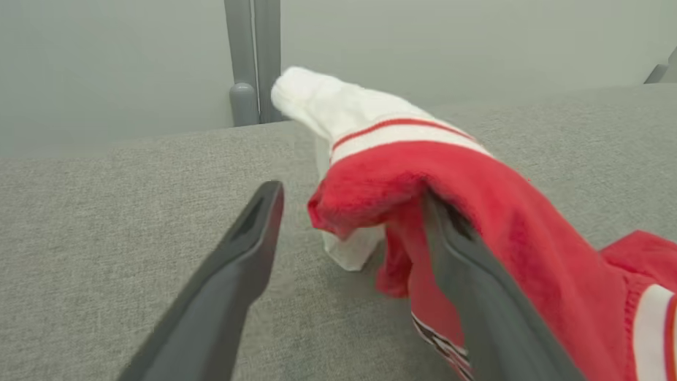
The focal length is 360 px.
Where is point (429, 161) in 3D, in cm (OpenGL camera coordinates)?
(2.5, 0.8, -9.6)

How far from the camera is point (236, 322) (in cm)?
7.4

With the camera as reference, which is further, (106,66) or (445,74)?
(445,74)

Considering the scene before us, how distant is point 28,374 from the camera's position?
141mm

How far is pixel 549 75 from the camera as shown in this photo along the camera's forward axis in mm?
740

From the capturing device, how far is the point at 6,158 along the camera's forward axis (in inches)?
9.28

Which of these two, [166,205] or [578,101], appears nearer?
[166,205]

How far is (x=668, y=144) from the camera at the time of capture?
33.4 centimetres

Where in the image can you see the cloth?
(531, 253)

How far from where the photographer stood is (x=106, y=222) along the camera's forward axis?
0.649 feet

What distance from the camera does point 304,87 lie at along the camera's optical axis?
132mm

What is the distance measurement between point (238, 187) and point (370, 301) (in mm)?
109

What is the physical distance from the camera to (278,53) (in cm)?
52.8

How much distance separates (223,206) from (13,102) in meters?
0.46

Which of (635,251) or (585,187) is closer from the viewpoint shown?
(635,251)

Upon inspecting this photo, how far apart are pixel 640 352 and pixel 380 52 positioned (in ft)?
1.74

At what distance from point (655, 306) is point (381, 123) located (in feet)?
0.50

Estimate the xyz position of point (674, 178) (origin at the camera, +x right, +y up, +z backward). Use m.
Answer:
(0.285, 0.010, -0.293)
